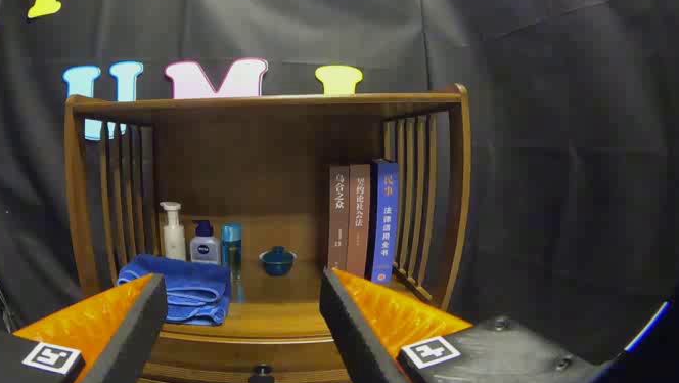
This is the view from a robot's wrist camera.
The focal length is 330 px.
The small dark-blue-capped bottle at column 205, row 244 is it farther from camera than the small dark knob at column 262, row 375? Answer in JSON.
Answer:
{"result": true}
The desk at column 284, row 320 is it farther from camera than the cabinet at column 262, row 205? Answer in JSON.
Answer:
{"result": false}
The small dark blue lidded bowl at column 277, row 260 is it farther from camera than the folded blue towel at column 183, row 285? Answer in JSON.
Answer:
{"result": true}
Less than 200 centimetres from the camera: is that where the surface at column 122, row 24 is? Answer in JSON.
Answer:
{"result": true}
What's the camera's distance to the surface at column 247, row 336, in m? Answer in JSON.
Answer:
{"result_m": 0.441}
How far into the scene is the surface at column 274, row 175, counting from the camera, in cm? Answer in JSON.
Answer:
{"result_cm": 73.7}
